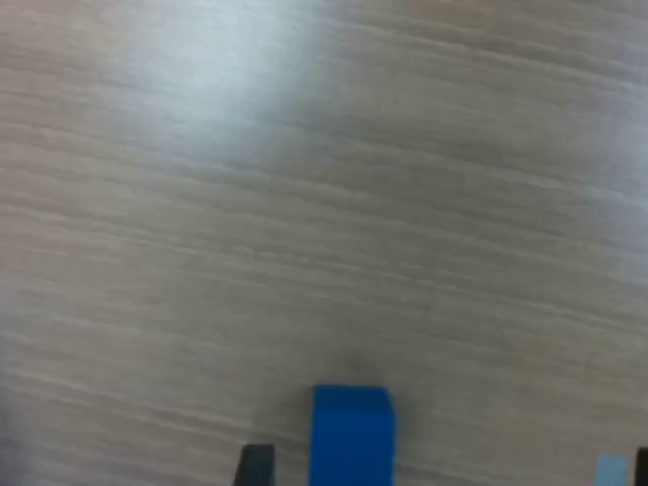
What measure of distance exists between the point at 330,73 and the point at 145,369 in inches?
4.66

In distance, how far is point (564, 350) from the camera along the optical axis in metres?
0.212

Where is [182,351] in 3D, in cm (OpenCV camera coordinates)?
(-4.8, 3.7, 21.2)

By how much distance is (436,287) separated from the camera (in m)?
0.211

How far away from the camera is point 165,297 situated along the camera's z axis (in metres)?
0.211

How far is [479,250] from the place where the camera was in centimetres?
21.0

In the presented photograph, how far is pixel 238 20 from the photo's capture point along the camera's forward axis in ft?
0.679

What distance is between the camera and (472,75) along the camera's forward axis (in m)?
0.207

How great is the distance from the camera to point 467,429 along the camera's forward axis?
213mm

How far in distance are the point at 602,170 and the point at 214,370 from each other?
0.483ft

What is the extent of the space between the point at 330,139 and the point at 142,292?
8.2 cm

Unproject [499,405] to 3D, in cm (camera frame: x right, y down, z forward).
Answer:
(6.0, 5.5, 21.3)

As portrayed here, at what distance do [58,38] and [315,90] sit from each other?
8.7cm

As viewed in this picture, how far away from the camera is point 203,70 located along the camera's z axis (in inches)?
8.19

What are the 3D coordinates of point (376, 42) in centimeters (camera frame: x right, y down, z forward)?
(1.8, -6.8, 20.7)

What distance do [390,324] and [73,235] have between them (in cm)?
11.2

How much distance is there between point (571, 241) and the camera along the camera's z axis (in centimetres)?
21.0

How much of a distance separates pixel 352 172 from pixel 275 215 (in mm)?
30
